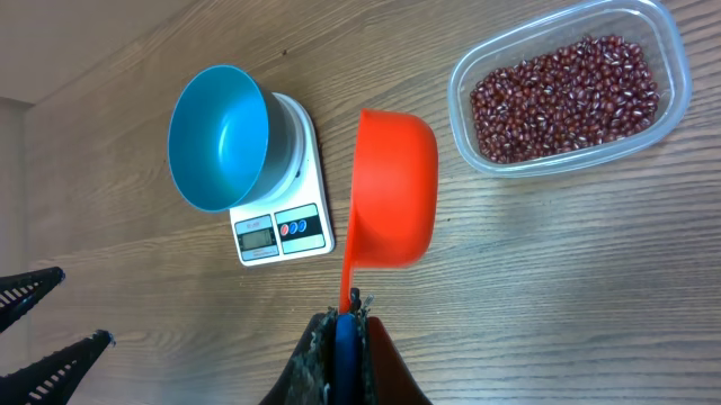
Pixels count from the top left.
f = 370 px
Prompt: For this image, determine the depth of point 524,161.
Response: approx. 30.7 centimeters

Prompt: Would you say point 285,48 or point 49,282 is farther from the camera?
Response: point 285,48

Prompt: the depth at point 135,86?
Response: approx. 67.4 centimeters

